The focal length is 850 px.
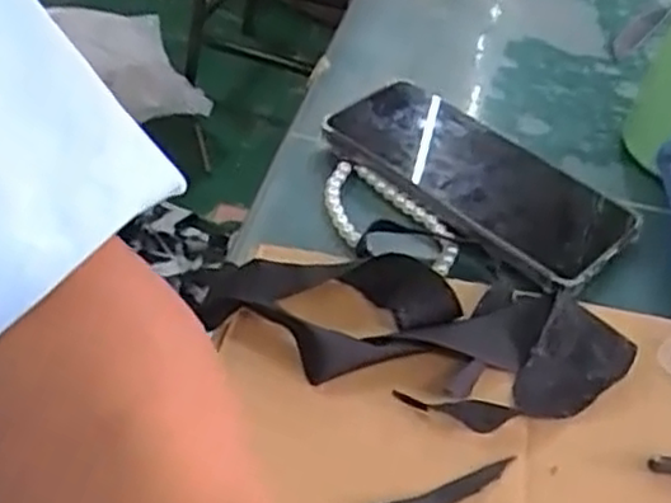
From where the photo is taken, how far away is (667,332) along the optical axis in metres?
0.382

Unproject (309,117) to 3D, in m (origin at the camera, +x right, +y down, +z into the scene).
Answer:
(-0.016, -0.080, 0.503)

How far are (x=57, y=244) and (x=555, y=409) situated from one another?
0.709 ft

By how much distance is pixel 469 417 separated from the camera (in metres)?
0.334

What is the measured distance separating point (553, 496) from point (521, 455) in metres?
0.019

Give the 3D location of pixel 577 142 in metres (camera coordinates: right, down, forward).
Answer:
(0.148, -0.067, 0.526)

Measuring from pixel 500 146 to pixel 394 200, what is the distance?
77mm

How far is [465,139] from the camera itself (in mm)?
485

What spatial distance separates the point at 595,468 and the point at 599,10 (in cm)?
46.1

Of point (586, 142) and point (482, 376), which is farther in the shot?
point (586, 142)

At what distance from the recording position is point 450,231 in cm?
43.2

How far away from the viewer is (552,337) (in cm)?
35.9

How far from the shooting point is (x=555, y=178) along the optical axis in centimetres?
46.7

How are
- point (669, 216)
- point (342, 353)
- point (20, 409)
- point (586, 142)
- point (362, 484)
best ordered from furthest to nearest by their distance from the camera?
1. point (586, 142)
2. point (669, 216)
3. point (342, 353)
4. point (362, 484)
5. point (20, 409)

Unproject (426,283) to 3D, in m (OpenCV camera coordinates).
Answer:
(0.040, 0.014, 0.372)

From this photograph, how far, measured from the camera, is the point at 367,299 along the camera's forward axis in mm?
377

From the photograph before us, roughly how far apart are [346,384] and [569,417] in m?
0.090

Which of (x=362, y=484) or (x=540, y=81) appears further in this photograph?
(x=540, y=81)

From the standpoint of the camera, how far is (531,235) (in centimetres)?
42.4

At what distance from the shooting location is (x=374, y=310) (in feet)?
1.219

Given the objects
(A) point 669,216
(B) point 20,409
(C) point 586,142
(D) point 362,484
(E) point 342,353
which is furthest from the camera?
(C) point 586,142

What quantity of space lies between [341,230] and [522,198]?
0.099m

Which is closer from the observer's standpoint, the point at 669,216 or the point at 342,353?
the point at 342,353
